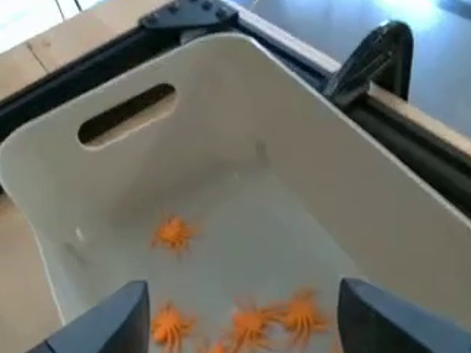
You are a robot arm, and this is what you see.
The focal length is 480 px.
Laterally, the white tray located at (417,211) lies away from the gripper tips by 6.5 cm to the right.
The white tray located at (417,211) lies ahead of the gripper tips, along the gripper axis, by 6.5 cm.
